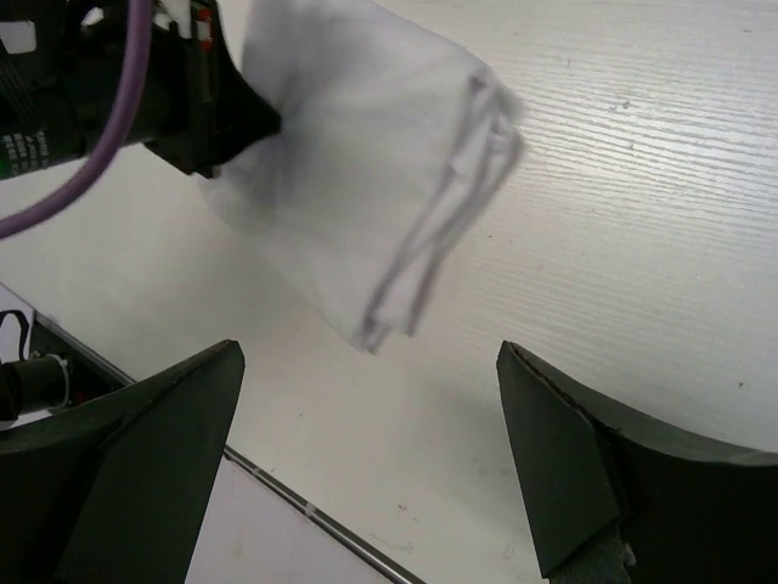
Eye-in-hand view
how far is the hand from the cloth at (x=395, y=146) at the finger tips That's about 21.5 cm.
